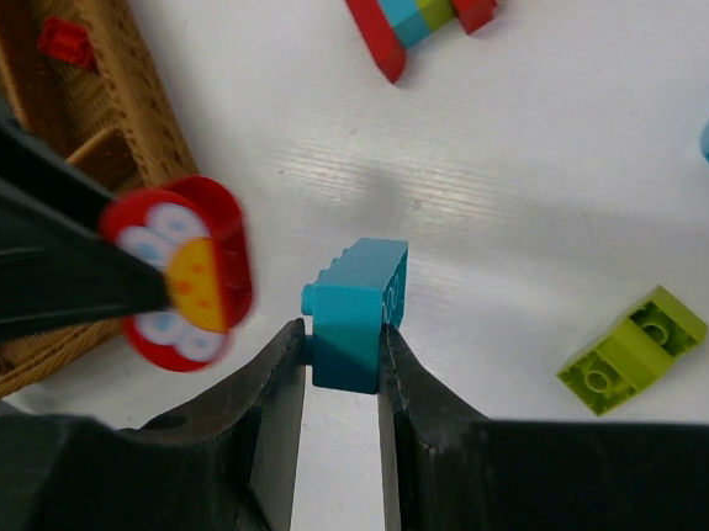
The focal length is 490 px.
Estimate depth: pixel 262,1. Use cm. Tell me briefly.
37.6cm from the camera.
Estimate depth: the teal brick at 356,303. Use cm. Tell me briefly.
13.1cm from the camera.
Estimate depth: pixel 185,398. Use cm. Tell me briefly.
39.1cm from the camera.
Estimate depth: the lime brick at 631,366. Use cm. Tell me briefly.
24.2cm from the camera.
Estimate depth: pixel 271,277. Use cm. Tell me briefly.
36.4cm from the camera.
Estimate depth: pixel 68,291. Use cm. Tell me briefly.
14.9cm from the camera.
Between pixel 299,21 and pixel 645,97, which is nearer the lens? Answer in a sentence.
Pixel 645,97 is closer.
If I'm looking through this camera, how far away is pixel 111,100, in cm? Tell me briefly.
Close to 35.0cm.
